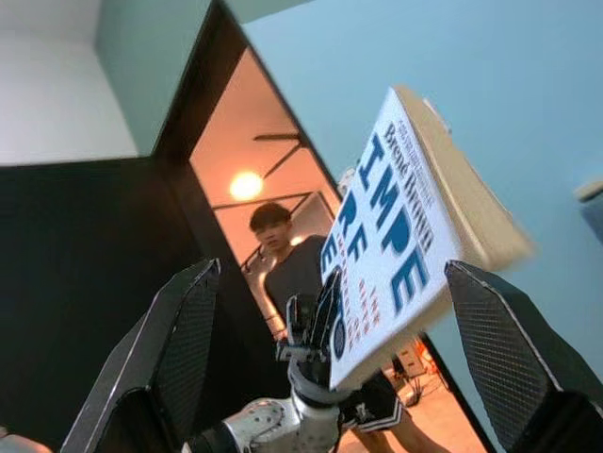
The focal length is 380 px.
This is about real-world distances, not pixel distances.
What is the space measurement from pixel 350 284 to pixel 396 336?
94 mm

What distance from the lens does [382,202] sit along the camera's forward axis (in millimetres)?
251

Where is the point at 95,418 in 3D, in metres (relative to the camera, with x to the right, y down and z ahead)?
(-0.033, 0.032, 0.060)

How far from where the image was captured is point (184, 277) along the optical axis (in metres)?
0.095

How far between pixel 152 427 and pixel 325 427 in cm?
30.7

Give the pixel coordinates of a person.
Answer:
(284, 245)

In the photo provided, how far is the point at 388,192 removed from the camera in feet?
0.789

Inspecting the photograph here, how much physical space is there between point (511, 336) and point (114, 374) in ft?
0.253

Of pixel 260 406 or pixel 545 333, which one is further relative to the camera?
pixel 260 406

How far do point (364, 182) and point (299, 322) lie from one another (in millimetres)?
156

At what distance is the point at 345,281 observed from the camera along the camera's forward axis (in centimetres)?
30.2

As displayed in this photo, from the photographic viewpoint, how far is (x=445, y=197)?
167 mm

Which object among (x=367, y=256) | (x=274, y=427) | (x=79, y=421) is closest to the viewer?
(x=79, y=421)

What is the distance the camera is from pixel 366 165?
30.0 centimetres

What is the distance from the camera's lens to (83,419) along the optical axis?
6.1cm

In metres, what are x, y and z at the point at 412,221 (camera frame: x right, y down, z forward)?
(0.056, 0.001, 0.197)

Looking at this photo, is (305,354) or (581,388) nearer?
(581,388)

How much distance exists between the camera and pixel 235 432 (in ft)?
1.147
